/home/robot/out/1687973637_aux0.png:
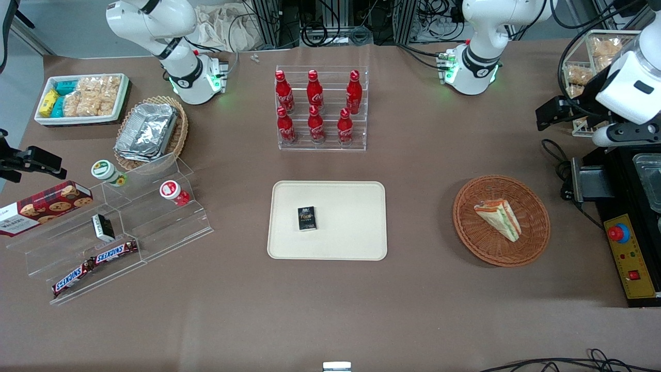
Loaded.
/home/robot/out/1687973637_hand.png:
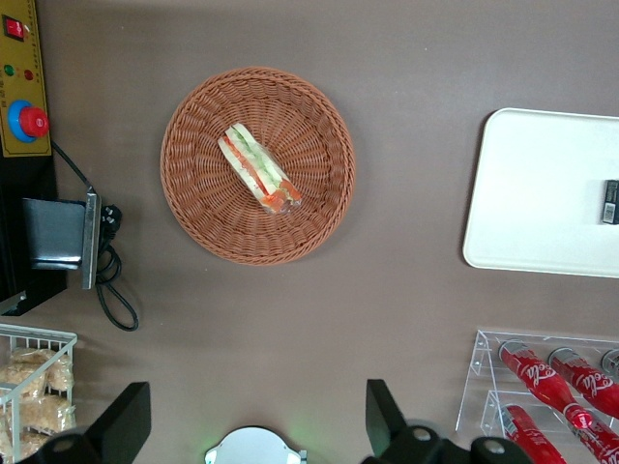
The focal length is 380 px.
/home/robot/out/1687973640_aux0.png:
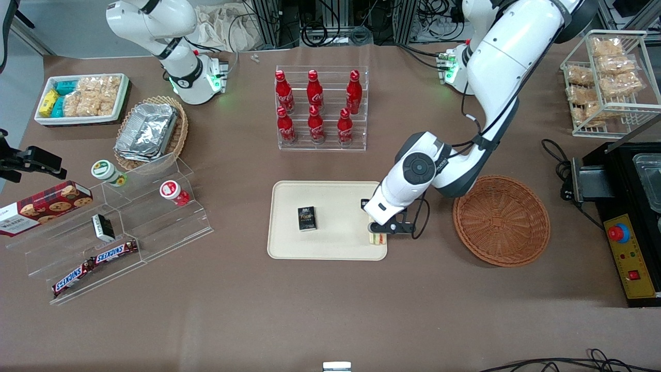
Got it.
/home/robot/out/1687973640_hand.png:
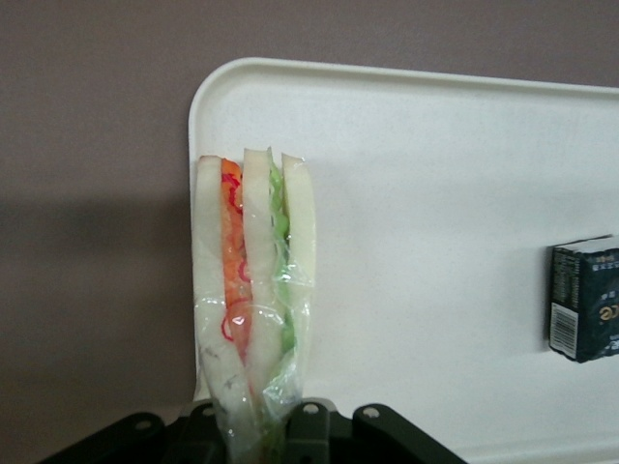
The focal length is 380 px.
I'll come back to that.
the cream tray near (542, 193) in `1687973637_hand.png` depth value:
0.625 metres
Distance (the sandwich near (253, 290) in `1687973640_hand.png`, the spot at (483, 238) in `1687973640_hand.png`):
0.173 metres
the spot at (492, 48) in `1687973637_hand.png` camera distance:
0.573 metres
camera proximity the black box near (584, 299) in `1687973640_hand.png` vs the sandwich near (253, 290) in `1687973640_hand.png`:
the sandwich
